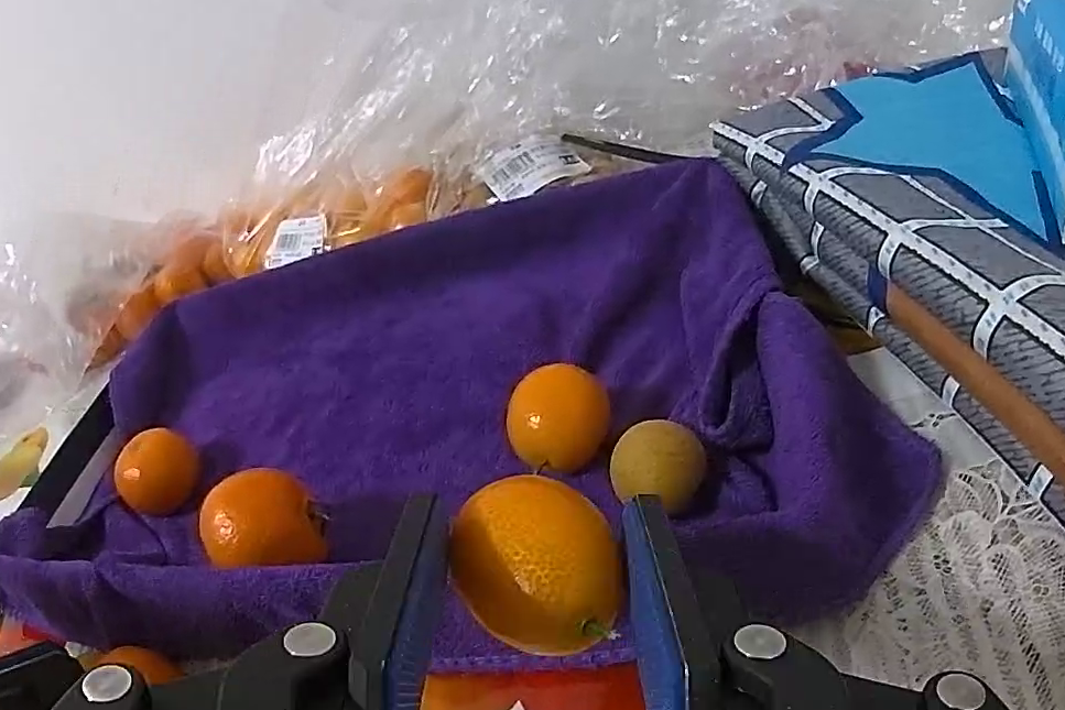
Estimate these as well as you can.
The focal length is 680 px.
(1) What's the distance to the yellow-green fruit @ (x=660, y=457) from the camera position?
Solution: 17.7cm
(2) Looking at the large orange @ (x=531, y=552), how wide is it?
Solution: 2.8cm
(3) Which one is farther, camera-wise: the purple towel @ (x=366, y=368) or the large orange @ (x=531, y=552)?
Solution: the purple towel
